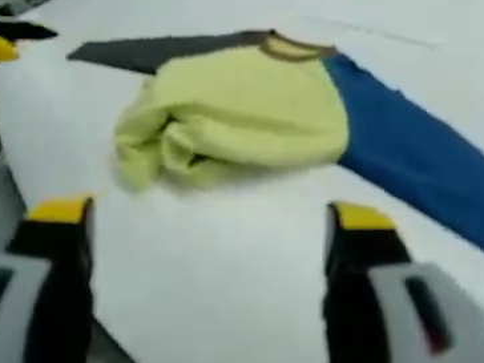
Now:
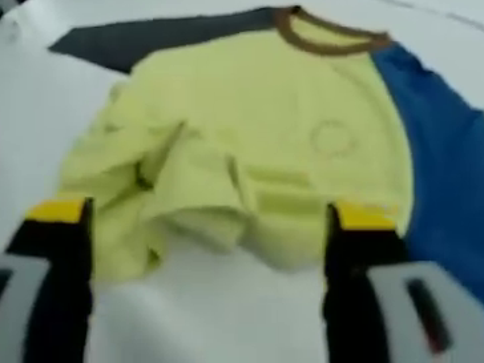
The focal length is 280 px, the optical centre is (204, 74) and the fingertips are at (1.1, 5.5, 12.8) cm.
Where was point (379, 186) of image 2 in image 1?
[324, 133]
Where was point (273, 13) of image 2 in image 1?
[256, 35]
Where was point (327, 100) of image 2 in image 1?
[292, 87]
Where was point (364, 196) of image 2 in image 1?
[315, 138]
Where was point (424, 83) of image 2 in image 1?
[358, 76]
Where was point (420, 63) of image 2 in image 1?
[356, 64]
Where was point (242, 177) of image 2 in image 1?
[233, 135]
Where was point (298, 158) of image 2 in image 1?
[273, 121]
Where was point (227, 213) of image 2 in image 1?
[222, 155]
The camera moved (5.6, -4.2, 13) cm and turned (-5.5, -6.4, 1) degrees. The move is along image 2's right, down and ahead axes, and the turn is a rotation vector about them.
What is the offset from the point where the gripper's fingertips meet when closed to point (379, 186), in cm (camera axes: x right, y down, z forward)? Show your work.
Match in image 1: (324, 133)
Lens distortion: too large to triangulate
Estimated depth ≈ 13.9 cm
Right of the camera ≈ 10.9 cm
Down from the camera ≈ 7.0 cm
From the fingertips = (right, down, depth) − fingertips = (10.9, 7.0, 13.9) − (1.1, 5.5, 12.8) = (9.8, 1.5, 1.1) cm
Between the fingers? no
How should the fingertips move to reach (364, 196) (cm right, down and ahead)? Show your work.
Match in image 1: (315, 138)
Lens distortion: too large to triangulate
Estimated depth ≈ 13.8 cm
Right of the camera ≈ 9.7 cm
Down from the camera ≈ 7.4 cm
From the fingertips = (right, down, depth) − fingertips = (9.7, 7.4, 13.8) − (1.1, 5.5, 12.8) = (8.6, 1.9, 1.0) cm
Between the fingers? no
